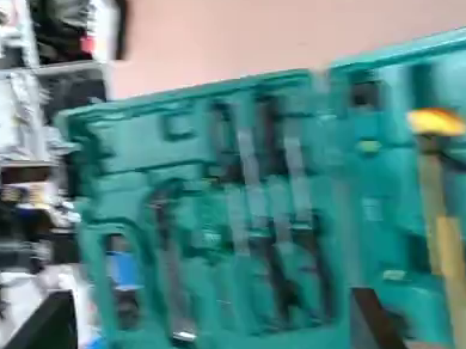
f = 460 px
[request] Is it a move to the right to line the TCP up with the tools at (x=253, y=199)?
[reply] Yes
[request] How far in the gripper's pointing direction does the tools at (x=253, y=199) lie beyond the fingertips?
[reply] 0.269m
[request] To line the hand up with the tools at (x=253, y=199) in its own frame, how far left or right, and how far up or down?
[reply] Right by 0.019m and down by 0.041m
